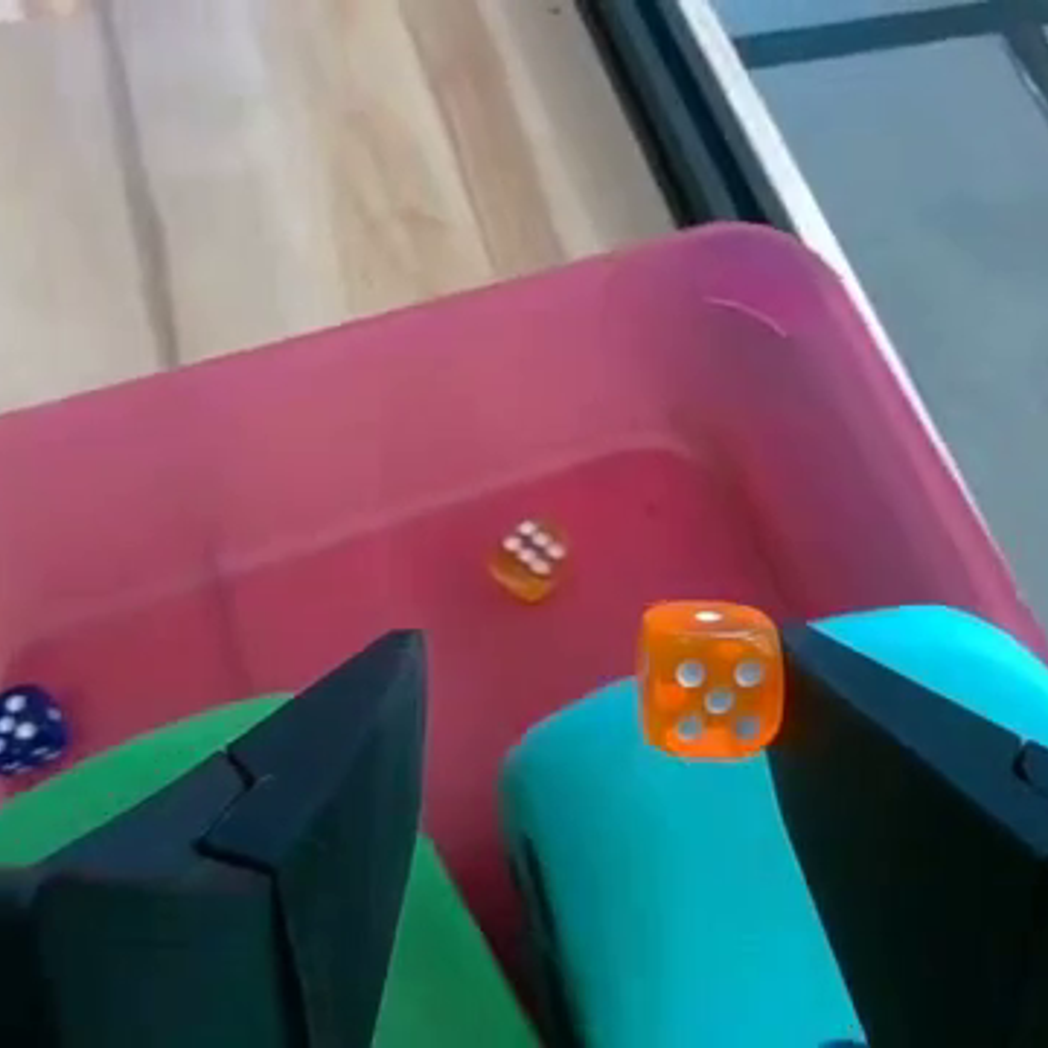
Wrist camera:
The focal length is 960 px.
Operator: How far away from the viewer does the teal die seen at column 673, row 871 sit?
Robot: about 114 millimetres
Operator: Can you estimate how wide the small orange die seen at column 711, row 679 actually is?
Robot: about 15 millimetres
Operator: How far into the scene is the small blue die seen at column 18, row 726, counting from the camera?
Robot: about 183 millimetres
Operator: If you measured from the camera, would the pink tray seen at column 324, row 347 or the small orange die seen at column 711, row 679 be closer?
Robot: the small orange die
